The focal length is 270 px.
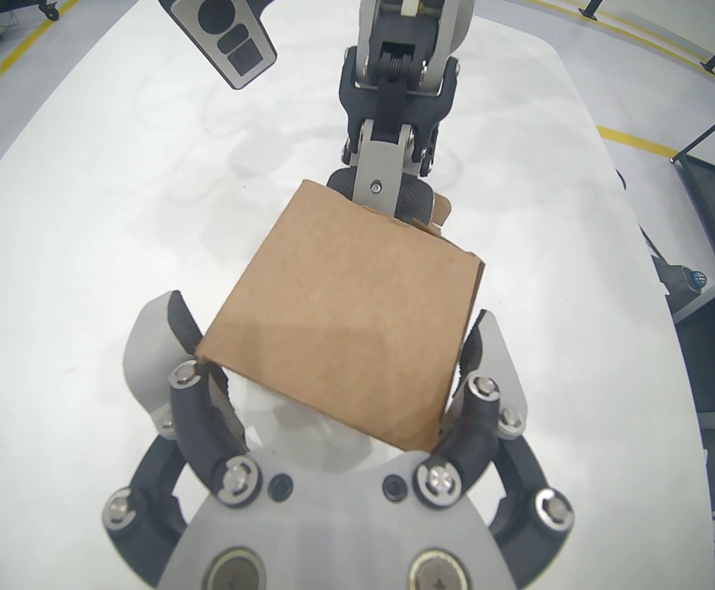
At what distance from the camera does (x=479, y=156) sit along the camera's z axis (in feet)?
0.843

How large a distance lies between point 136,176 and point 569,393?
35.7 centimetres

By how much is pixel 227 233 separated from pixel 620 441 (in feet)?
1.039

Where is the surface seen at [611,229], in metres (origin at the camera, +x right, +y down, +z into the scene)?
(0.269, -0.070, 0.250)

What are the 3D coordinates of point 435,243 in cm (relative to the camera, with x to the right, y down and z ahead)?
(4.0, -2.4, 11.4)

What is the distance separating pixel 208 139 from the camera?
21.8cm

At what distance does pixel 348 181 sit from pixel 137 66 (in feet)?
0.936

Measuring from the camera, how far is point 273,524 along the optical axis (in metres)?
0.051

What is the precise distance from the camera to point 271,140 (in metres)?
0.226

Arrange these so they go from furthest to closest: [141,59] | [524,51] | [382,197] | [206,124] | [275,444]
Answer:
[524,51] → [141,59] → [206,124] → [275,444] → [382,197]

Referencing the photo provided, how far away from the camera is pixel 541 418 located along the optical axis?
171 mm

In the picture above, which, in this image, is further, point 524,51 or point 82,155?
point 524,51

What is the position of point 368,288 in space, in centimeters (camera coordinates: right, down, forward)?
(1.0, -0.4, 10.3)

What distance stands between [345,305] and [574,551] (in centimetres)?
21.0

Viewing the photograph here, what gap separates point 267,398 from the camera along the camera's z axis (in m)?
0.154

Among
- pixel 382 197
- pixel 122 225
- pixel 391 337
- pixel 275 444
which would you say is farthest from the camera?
pixel 122 225

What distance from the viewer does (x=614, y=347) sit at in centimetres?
20.0

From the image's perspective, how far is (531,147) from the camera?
0.275 metres

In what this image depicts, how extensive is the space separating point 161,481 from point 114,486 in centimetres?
10.0

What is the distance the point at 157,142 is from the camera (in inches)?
8.28

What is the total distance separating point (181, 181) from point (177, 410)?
0.193 meters

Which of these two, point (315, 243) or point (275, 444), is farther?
point (275, 444)
